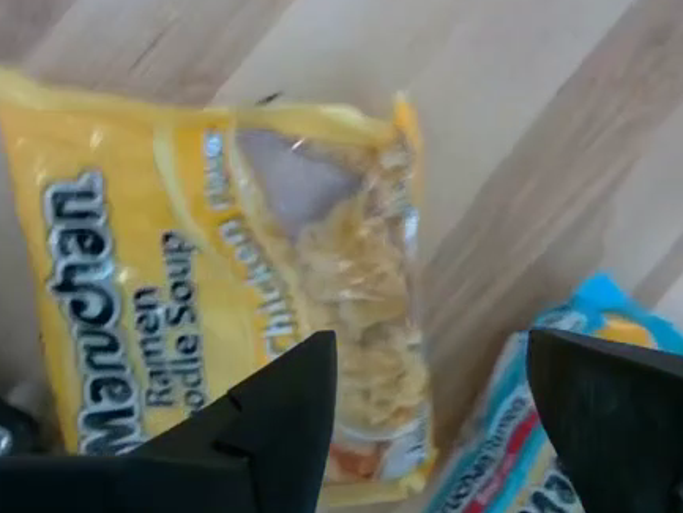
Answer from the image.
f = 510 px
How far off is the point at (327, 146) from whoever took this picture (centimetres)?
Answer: 13.9 centimetres
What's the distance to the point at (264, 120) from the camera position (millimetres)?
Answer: 135 millimetres
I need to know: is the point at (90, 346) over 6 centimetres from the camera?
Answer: yes
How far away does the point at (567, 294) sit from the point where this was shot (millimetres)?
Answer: 210 millimetres
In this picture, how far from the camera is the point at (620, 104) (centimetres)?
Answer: 19.0 centimetres
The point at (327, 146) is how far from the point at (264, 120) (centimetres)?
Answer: 1.8 centimetres
